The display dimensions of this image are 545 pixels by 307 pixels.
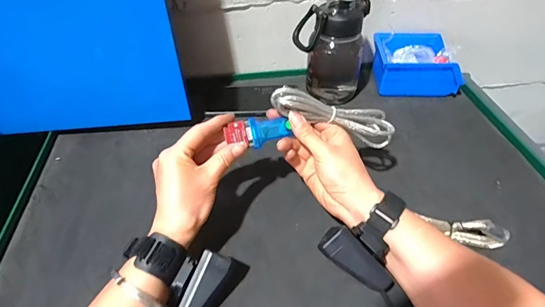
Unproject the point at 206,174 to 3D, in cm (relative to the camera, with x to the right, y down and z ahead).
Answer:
(-6.7, 2.1, 36.4)

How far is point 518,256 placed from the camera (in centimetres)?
39.9

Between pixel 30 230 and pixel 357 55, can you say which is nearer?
pixel 30 230

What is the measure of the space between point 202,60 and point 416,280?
0.49m

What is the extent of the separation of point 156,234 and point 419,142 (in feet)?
1.30

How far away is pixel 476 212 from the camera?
439 mm

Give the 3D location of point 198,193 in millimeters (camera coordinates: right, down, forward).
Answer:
(-73, 40, 354)

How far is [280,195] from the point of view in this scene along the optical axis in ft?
1.55

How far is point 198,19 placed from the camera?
0.60 metres

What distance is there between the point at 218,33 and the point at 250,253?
39.1cm

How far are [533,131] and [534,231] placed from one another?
2.114 ft

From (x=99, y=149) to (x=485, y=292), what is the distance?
52.3cm

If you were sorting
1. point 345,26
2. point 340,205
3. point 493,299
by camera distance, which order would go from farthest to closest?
point 345,26 → point 340,205 → point 493,299

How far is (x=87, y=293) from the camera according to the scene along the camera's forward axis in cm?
38.0

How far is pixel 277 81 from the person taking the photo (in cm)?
64.8

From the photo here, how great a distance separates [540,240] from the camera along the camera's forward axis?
409 mm

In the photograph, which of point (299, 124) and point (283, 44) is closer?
point (299, 124)

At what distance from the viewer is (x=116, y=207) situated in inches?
18.24

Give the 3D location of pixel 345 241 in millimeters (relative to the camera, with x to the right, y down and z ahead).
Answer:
(69, 83, 339)

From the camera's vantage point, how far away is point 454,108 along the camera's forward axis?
0.60m

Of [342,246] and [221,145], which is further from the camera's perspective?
[221,145]

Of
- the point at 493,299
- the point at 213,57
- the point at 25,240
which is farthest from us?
the point at 213,57

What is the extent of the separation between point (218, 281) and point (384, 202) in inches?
7.15
